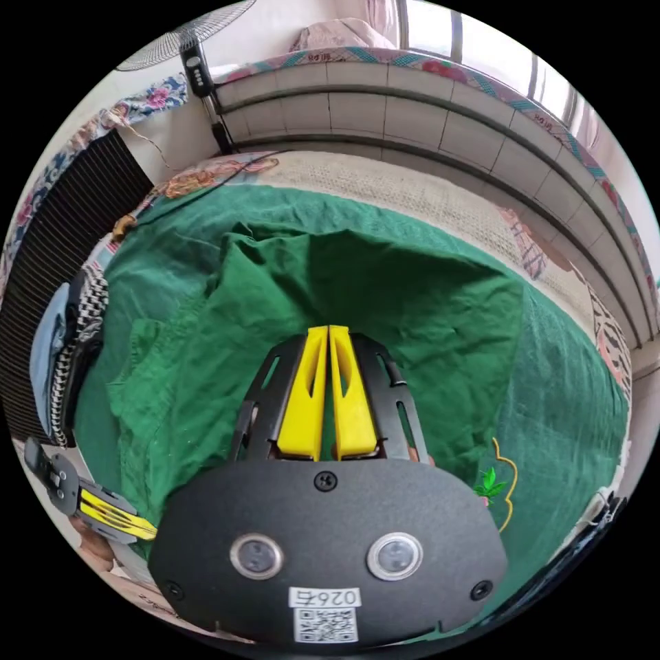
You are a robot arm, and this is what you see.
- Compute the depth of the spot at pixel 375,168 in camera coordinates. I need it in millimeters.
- 409 millimeters
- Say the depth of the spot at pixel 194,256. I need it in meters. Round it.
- 0.32 meters
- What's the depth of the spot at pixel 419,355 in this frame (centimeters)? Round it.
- 21 centimeters
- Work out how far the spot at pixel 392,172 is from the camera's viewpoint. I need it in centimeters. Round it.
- 40 centimeters
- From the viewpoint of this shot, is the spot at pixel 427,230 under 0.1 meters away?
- no
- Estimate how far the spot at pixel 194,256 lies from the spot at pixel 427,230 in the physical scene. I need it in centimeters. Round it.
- 43 centimeters
